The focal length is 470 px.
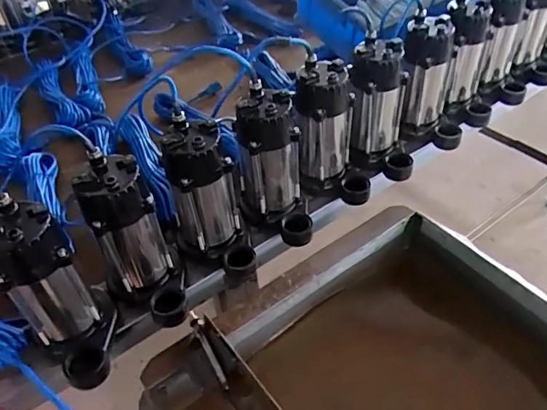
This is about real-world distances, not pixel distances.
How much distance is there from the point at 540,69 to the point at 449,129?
37.0cm

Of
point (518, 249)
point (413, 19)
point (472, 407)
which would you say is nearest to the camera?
point (472, 407)

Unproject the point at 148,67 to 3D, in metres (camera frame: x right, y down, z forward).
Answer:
(-0.358, -0.392, 1.349)

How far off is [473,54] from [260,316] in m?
0.720

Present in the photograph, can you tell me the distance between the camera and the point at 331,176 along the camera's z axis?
921 mm

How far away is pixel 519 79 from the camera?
3.858 feet

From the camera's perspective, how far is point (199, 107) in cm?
120.2

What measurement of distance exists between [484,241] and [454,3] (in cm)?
113.9

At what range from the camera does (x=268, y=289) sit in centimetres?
77.8

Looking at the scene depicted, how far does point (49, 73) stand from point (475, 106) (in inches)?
43.99

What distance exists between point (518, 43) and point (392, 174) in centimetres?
52.6

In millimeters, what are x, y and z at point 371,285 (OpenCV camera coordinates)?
(190, 156, 915)

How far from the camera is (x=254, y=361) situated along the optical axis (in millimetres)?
784

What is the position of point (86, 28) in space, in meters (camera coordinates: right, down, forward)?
(-0.570, -0.539, 1.442)

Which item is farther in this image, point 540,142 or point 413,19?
point 540,142

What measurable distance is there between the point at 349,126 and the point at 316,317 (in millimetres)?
365

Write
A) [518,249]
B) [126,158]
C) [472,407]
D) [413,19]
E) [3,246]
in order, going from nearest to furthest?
[3,246] → [126,158] → [472,407] → [413,19] → [518,249]

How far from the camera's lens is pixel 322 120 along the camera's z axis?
80.7 centimetres

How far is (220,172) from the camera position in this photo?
706 millimetres

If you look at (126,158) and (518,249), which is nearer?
(126,158)

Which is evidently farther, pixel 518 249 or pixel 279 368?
pixel 518 249

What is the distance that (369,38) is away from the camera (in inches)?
34.29

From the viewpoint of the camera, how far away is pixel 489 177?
2.054 meters
